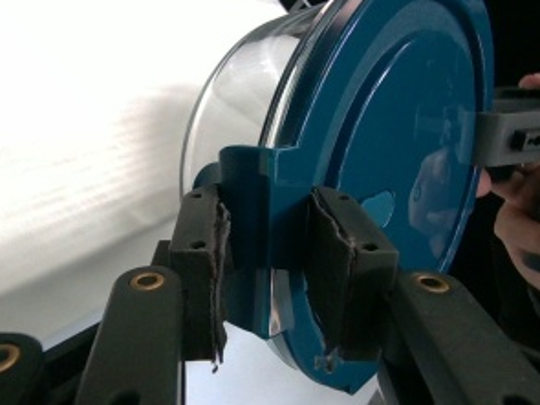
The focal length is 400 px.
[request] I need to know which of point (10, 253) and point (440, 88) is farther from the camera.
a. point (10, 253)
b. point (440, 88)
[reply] a. point (10, 253)
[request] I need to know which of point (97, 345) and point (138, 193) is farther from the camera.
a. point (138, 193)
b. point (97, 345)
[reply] a. point (138, 193)
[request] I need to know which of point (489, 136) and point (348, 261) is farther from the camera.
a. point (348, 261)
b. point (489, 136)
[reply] b. point (489, 136)
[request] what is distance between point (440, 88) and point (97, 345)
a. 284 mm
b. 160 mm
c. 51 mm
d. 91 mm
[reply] b. 160 mm
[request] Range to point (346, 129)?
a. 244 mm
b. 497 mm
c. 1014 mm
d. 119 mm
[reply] d. 119 mm
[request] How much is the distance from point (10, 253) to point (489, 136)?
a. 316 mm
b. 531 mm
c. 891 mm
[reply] a. 316 mm
